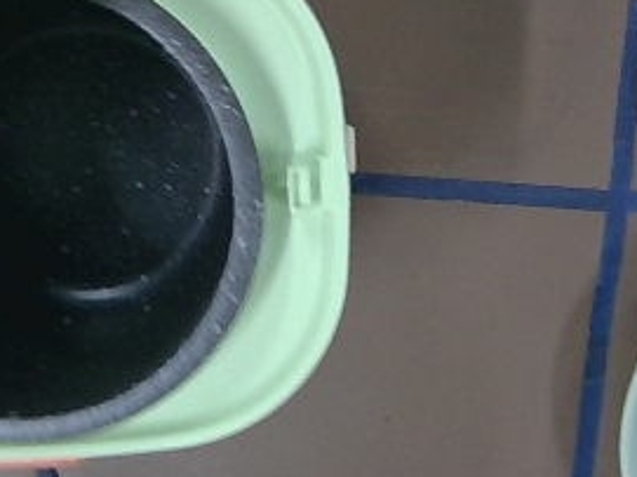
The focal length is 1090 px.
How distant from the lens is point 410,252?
1.614ft

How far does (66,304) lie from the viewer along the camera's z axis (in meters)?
0.430

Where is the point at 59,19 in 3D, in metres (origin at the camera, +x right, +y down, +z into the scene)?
(-0.097, -0.082, 0.406)

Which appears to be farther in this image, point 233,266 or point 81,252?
point 81,252

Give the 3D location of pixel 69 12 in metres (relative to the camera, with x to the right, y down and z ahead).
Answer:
(-0.092, -0.083, 0.398)

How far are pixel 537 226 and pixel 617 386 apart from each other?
8.5 cm

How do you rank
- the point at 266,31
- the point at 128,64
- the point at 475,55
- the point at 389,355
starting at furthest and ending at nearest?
the point at 389,355, the point at 475,55, the point at 128,64, the point at 266,31

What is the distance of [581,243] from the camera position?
1.606 ft

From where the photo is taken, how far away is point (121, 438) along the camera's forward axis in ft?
1.064

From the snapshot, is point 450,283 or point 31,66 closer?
point 31,66

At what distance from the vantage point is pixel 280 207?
30.4 centimetres

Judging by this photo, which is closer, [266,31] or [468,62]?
[266,31]

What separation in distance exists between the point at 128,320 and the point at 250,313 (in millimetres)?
112

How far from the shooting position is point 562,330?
49.9 centimetres

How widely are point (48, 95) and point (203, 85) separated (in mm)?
152

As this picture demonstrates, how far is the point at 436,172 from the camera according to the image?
48.3 centimetres

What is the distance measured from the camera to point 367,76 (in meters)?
0.474

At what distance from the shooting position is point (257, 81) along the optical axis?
293 millimetres

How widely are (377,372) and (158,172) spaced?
14.8cm

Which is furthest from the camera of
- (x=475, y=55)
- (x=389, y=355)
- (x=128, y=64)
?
(x=389, y=355)

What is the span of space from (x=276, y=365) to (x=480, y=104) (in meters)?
0.204

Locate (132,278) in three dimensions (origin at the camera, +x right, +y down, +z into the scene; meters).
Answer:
(-0.073, 0.016, 0.434)

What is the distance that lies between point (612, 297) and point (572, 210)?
0.148ft
